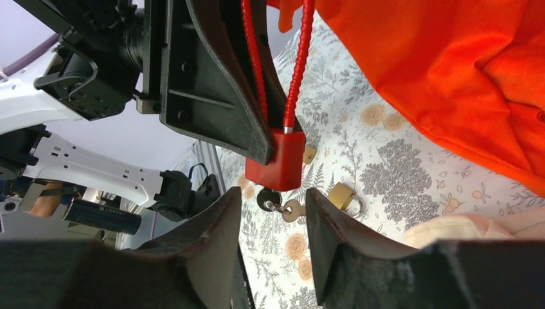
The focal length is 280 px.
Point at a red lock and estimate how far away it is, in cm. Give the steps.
Position in the image: (277, 175)
Endpoints: (271, 189), (278, 129)
Size in the image = √((278 − 271)² + (189 − 129)²) = 60 px
True size ≈ 3.2 cm
Depth = focal length × true size / size in the image = 280 × 3.2 / 60 = 14.9 cm
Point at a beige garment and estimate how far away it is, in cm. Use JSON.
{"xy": [521, 225], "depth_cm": 23.4}
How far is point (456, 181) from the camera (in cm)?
31.3
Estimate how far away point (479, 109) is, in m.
0.31
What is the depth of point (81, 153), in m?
0.45
